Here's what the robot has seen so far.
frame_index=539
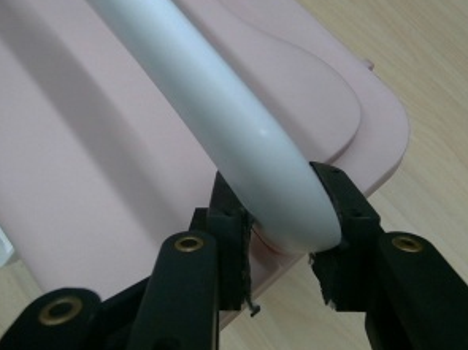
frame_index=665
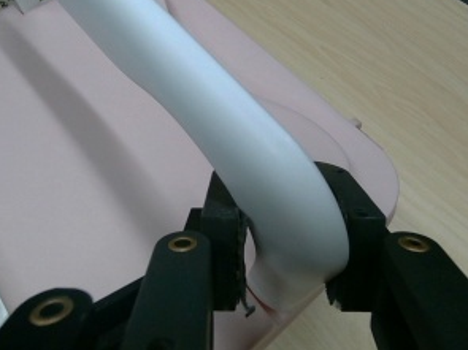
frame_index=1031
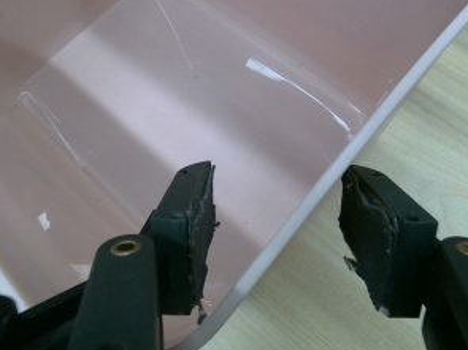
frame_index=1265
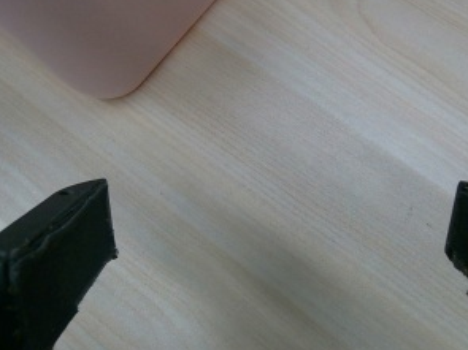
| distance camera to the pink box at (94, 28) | 12 cm |
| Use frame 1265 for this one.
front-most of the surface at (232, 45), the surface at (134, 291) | the surface at (134, 291) |
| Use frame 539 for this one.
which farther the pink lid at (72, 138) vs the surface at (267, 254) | the pink lid at (72, 138) |
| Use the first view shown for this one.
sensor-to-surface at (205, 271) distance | 6 cm |
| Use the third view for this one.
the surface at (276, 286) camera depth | 18 cm |
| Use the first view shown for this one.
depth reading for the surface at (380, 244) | 7 cm |
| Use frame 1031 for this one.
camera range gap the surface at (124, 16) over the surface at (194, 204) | 17 cm |
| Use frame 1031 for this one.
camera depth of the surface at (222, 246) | 19 cm |
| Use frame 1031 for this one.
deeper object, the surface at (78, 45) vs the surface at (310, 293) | the surface at (78, 45) |
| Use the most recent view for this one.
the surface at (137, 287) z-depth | 15 cm |
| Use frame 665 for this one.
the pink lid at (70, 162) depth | 17 cm |
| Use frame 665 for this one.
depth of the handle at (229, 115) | 7 cm |
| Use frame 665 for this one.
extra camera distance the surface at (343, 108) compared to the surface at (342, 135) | 16 cm |
